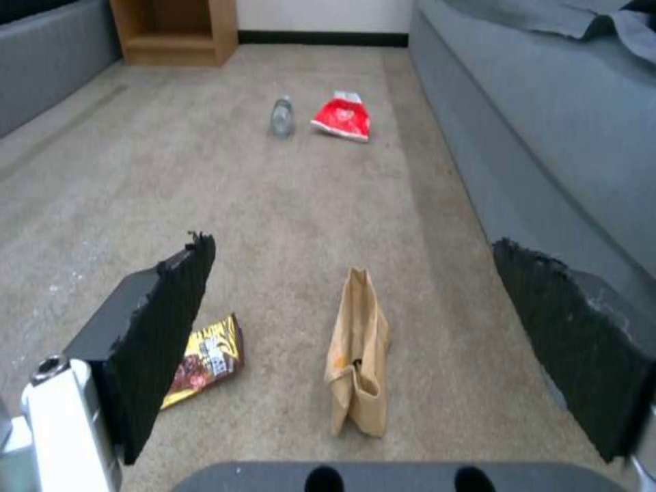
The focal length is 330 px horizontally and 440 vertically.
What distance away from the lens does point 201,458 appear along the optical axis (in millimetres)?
379

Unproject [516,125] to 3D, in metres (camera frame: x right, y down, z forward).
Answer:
(0.278, -0.139, 0.492)

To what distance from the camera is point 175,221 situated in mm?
677

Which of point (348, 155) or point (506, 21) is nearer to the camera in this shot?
point (506, 21)

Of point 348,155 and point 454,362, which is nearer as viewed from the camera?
point 454,362

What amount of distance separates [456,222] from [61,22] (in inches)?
52.60

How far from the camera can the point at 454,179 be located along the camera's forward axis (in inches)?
31.48

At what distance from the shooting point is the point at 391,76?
1.329 m

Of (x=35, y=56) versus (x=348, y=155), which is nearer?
(x=348, y=155)

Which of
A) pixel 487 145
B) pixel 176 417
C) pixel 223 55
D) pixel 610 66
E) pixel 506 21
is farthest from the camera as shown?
pixel 223 55

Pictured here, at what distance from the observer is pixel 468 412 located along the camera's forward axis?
1.375 feet

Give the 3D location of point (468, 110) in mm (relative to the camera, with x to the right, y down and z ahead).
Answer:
(312, -235, 744)

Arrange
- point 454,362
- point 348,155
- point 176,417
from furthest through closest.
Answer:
point 348,155
point 454,362
point 176,417

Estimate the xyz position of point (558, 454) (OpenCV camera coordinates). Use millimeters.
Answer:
(266, 178, 386)

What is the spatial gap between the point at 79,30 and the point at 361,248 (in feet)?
4.124

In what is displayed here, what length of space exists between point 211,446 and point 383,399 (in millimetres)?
204

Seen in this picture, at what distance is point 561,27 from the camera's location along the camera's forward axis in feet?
1.320

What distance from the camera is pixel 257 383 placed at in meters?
0.443

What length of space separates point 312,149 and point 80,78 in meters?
0.937

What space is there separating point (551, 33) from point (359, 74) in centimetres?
97.0

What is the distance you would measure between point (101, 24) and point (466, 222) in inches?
57.89

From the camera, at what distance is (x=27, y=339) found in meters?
0.485

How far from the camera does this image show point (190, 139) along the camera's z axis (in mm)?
933
